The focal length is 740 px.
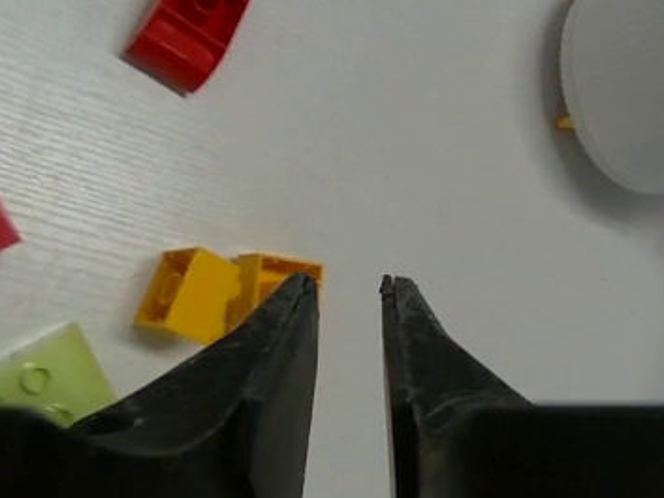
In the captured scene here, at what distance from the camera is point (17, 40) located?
269 mm

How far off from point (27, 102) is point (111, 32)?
0.144 ft

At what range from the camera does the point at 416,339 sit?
106 millimetres

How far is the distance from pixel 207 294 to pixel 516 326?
0.207 metres

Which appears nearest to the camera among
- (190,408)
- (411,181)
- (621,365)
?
(190,408)

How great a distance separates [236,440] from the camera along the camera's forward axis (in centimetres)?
7.2

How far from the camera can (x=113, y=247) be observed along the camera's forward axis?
0.286 meters

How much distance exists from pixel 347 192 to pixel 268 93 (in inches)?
2.36

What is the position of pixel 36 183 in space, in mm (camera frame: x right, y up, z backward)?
(-106, 24, -270)

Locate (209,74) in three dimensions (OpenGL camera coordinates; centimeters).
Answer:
(-4.8, 6.9, -29.2)

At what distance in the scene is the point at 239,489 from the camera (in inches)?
2.70

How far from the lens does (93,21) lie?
28.4 centimetres

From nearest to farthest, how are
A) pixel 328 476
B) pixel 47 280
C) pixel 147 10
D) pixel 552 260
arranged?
1. pixel 47 280
2. pixel 147 10
3. pixel 328 476
4. pixel 552 260

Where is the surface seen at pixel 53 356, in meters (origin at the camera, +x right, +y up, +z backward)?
(-0.092, -0.035, -0.253)

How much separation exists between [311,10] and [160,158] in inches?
4.19

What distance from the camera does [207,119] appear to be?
1.018 feet

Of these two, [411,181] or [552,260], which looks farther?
[552,260]

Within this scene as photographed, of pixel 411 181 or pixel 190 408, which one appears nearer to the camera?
pixel 190 408

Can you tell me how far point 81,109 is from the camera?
0.281m

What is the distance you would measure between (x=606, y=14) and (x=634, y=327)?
20.8 centimetres

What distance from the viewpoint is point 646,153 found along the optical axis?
0.401m

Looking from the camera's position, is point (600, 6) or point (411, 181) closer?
point (411, 181)

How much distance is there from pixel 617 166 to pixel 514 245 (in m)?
0.080
